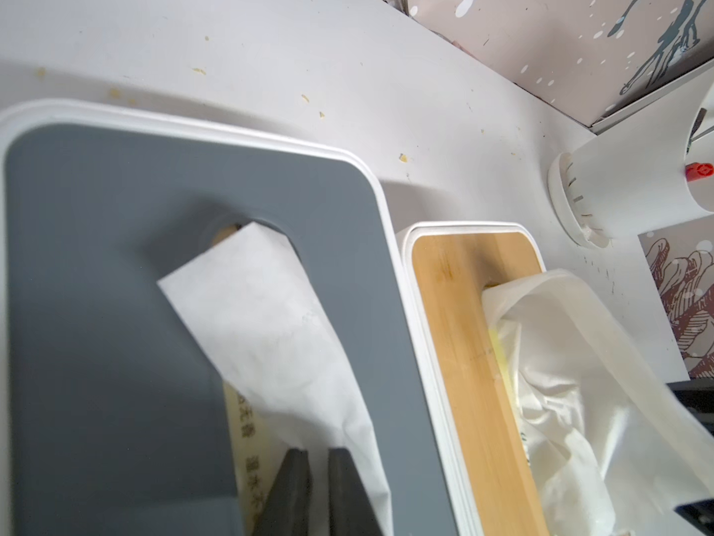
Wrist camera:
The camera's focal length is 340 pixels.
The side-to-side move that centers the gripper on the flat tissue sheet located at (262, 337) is 1.7 cm to the left.
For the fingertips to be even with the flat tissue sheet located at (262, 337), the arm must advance 1.6 cm.
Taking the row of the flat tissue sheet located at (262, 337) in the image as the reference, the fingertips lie below it.
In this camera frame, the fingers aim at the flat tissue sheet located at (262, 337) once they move up.
